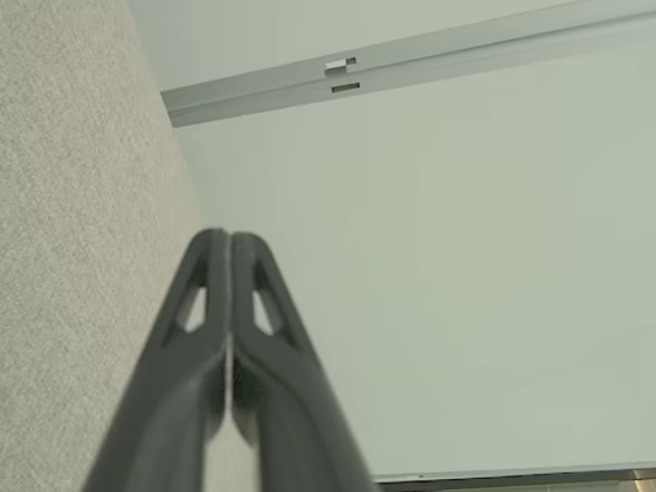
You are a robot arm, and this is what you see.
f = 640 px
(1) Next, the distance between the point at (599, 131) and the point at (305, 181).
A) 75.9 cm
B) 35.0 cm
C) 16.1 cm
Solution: B) 35.0 cm
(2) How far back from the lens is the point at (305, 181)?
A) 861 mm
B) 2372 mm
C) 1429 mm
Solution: A) 861 mm
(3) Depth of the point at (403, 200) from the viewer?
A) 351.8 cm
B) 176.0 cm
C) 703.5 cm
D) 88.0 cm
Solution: D) 88.0 cm
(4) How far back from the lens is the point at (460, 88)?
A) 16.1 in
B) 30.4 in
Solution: B) 30.4 in
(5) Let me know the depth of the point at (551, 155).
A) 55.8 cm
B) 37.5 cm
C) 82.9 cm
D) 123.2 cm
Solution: C) 82.9 cm
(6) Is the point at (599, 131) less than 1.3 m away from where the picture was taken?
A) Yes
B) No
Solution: A) Yes
